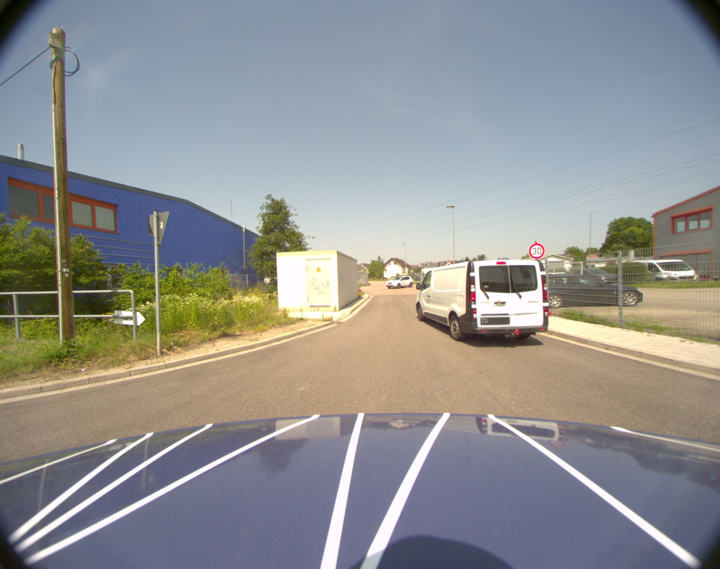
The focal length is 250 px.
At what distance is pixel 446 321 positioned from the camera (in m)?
6.69

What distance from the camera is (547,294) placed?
5594 mm

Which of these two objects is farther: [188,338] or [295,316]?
[295,316]

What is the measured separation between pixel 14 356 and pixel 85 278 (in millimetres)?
6818

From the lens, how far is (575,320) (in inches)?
318

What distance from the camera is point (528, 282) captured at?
618cm

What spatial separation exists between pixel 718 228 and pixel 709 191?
2.93m

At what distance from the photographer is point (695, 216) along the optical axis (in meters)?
20.4

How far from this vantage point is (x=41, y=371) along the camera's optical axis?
460cm

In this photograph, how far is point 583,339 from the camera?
254 inches

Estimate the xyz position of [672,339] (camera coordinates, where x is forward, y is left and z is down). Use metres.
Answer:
(5.79, -7.13, 1.19)

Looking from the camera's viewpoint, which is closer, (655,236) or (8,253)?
(8,253)

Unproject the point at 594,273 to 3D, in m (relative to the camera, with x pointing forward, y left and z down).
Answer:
(7.40, -6.81, -0.41)

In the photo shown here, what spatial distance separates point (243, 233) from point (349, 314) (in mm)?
19132

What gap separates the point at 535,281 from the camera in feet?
19.4

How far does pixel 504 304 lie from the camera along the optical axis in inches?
193

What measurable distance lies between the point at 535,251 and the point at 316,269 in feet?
29.3

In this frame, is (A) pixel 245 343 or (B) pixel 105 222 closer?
(A) pixel 245 343

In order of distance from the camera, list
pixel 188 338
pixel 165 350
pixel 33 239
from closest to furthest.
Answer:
1. pixel 165 350
2. pixel 188 338
3. pixel 33 239

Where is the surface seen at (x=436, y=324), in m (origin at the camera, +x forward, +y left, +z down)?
(7.49, -2.22, 1.09)

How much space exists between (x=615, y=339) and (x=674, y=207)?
27.6 m

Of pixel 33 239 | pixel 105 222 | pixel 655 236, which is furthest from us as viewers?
pixel 655 236

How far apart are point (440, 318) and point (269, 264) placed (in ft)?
64.7
